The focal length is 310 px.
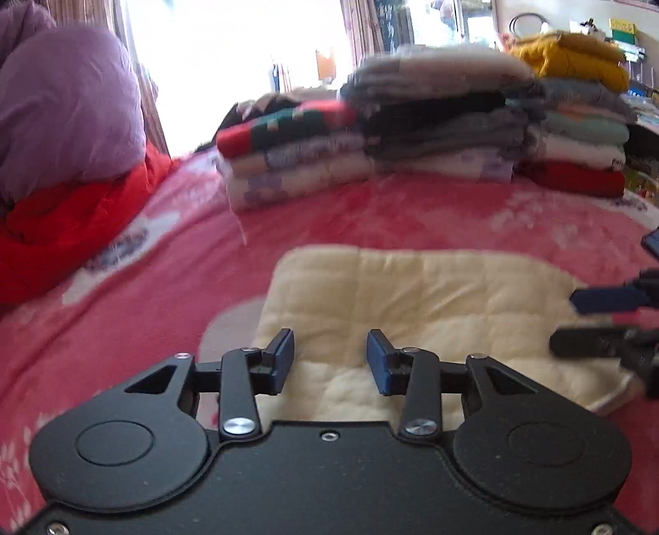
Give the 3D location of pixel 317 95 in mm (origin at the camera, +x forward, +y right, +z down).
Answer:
(910, -44, -567)

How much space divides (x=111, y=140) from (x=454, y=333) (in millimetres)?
576

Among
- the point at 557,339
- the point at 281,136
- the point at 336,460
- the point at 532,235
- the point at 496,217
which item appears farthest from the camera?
the point at 281,136

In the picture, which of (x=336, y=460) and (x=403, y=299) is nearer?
(x=336, y=460)

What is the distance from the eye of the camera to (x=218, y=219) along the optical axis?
1.215 feet

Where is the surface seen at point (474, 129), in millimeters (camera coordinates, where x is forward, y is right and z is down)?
(359, 197, -187)

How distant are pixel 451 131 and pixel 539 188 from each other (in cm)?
15.8

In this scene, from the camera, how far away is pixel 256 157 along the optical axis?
349 millimetres

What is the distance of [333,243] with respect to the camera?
11.48 inches

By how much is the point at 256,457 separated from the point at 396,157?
16.97 inches

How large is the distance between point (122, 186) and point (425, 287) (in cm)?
53.9

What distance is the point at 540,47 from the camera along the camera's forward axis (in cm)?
27.2

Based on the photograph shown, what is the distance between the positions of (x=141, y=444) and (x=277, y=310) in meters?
0.129

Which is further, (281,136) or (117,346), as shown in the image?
(281,136)

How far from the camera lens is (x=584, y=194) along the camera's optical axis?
343mm

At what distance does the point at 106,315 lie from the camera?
24.1cm

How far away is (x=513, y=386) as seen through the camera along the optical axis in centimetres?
7.3

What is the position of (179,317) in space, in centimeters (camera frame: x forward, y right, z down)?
(23.2, -12.7, 4.3)

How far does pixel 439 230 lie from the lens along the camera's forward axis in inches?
11.47

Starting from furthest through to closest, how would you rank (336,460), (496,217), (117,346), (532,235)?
(496,217) → (532,235) → (117,346) → (336,460)

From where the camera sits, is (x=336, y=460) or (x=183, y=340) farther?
(x=183, y=340)

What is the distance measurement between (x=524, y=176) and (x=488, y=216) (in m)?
0.183

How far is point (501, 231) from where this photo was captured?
0.282 metres
